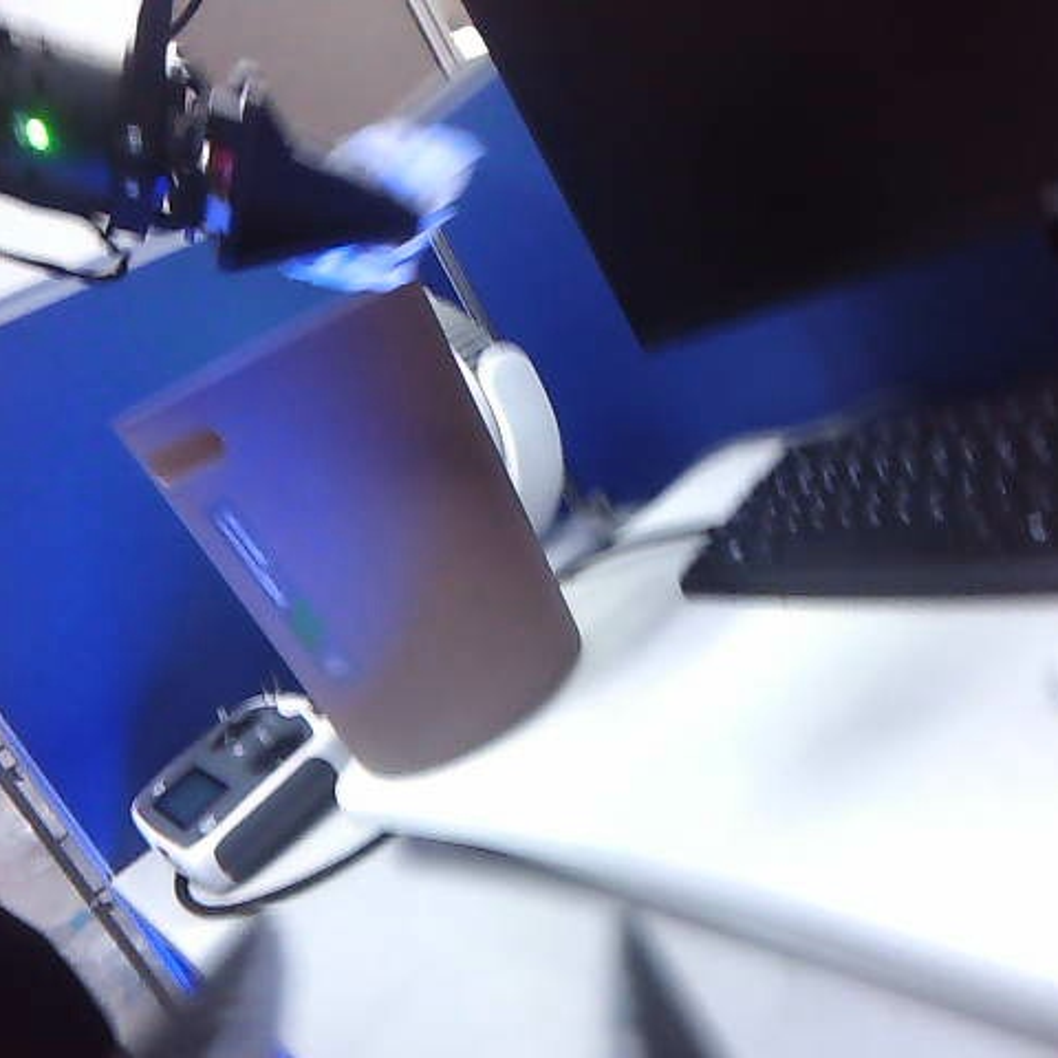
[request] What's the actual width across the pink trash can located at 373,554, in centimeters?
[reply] Maybe 16.7 cm.
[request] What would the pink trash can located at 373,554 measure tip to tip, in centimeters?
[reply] I'd say 25.4 cm.
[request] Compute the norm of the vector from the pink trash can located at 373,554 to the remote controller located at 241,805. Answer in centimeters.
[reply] It's about 27.4 cm.
